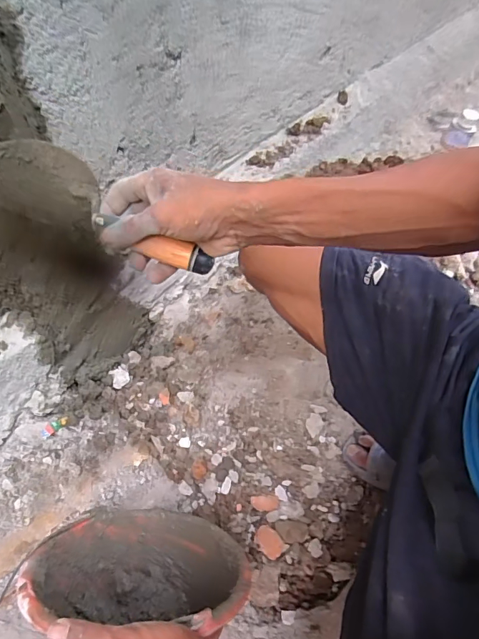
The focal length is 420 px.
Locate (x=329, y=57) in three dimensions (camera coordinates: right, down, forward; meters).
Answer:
(0.176, -0.508, 0.947)

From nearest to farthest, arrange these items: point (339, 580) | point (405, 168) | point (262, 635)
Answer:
point (405, 168) → point (262, 635) → point (339, 580)

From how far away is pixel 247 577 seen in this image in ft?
1.389

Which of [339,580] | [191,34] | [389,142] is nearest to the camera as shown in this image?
[339,580]

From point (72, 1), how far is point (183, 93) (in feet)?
0.662

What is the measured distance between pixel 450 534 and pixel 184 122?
0.671 m

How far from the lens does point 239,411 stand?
73.8cm

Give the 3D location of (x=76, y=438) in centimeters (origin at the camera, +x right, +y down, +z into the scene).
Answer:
(-27.2, 20.0, 65.4)

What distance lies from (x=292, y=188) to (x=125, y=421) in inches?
19.83

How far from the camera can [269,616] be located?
0.538 meters

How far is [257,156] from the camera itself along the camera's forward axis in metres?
0.874

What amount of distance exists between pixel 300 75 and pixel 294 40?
72 millimetres

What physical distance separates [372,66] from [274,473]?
94.7 centimetres

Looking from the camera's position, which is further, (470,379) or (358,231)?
(470,379)

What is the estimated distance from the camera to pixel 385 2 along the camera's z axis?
1001 mm

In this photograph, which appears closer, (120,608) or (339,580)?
(120,608)

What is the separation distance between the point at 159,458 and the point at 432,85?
1210mm

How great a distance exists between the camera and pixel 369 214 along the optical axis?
383mm

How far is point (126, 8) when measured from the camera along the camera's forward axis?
56.2 cm

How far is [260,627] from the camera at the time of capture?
52.9 centimetres

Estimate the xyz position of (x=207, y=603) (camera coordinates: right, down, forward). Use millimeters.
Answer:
(-43, 393, 517)

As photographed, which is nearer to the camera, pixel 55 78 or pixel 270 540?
pixel 55 78

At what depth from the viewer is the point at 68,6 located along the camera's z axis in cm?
50.6
